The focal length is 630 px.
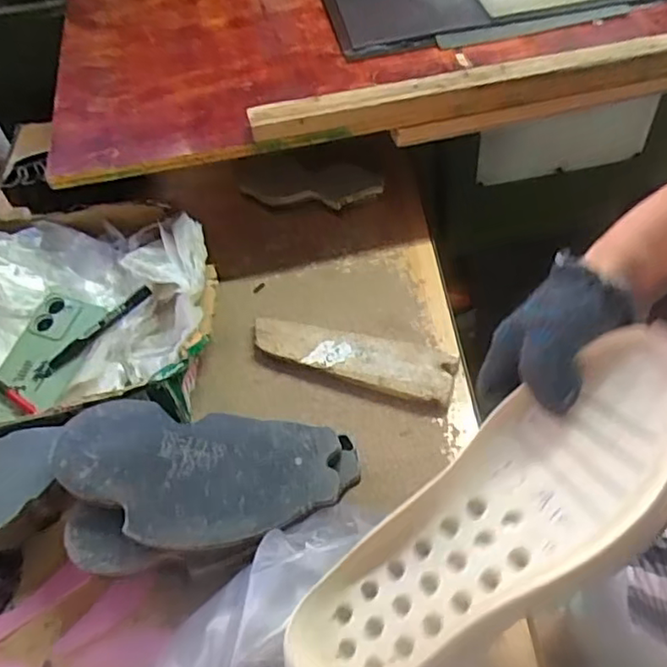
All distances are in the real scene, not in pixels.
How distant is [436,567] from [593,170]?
56.24 inches

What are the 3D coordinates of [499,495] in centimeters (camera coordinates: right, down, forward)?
(9.2, 9.0, 34.6)

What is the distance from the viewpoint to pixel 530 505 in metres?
0.34

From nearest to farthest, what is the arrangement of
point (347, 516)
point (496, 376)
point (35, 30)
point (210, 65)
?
1. point (496, 376)
2. point (347, 516)
3. point (210, 65)
4. point (35, 30)

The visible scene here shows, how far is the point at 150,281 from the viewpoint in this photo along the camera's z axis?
73.0cm

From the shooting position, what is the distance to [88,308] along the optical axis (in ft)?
2.43

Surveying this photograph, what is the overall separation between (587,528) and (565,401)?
0.231 ft

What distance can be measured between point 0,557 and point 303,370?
1.090ft

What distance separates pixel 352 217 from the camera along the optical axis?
33.87 inches

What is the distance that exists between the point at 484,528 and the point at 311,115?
0.53m

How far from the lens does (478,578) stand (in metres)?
0.32

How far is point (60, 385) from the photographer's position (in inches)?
27.16

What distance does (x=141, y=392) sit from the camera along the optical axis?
0.61 meters

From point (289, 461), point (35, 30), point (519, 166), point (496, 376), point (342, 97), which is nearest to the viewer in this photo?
point (496, 376)

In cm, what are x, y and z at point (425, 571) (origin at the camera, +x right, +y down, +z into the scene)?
(5.0, 12.9, 33.6)

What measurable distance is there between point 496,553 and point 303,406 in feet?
1.22

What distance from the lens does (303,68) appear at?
2.655 feet

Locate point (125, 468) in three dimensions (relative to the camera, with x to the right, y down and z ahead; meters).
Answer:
(-0.170, 0.111, 0.524)

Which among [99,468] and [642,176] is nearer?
[99,468]

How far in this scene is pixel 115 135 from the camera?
763 mm

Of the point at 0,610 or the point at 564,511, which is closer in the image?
the point at 564,511

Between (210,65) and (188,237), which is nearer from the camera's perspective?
(188,237)

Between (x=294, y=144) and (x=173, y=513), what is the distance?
0.44 meters
